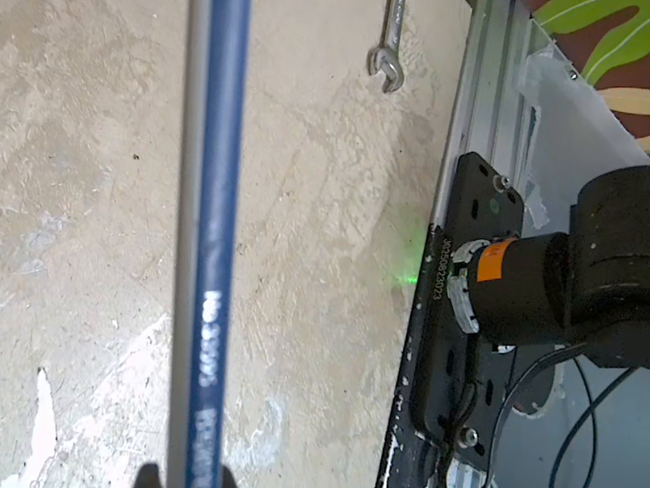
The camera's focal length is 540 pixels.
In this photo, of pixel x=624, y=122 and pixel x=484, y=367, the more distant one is pixel x=624, y=122.
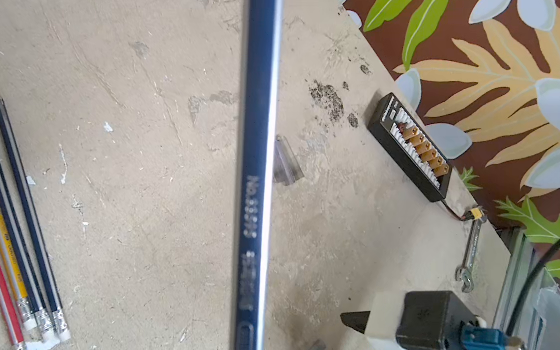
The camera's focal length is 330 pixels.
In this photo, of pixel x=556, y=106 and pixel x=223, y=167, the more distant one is pixel x=556, y=106.
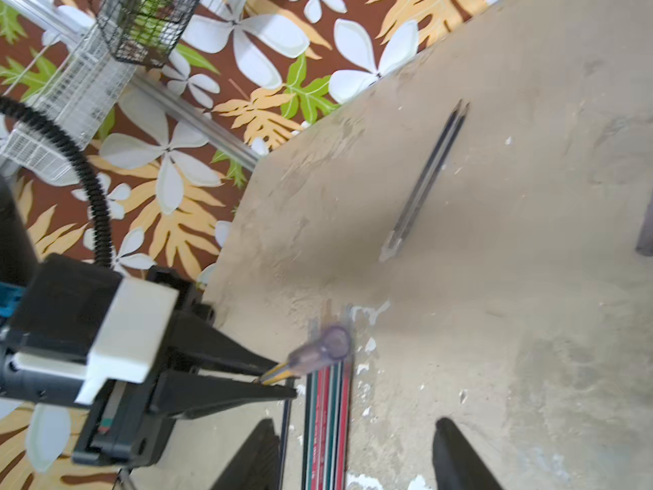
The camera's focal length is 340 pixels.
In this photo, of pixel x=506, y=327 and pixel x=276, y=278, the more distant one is pixel x=276, y=278.
